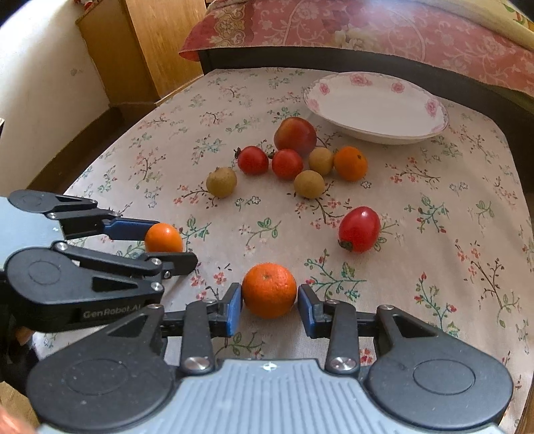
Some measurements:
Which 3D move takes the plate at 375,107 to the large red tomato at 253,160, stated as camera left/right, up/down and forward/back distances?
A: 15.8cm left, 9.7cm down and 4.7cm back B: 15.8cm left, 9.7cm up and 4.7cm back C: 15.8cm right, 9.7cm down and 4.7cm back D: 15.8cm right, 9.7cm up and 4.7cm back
A
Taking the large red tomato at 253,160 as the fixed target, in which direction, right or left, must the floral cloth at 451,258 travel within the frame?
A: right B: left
B
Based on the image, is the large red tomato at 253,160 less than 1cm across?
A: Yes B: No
B
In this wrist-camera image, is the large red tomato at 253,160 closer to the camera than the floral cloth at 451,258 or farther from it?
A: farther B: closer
A
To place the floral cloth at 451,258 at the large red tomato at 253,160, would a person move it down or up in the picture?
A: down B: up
B
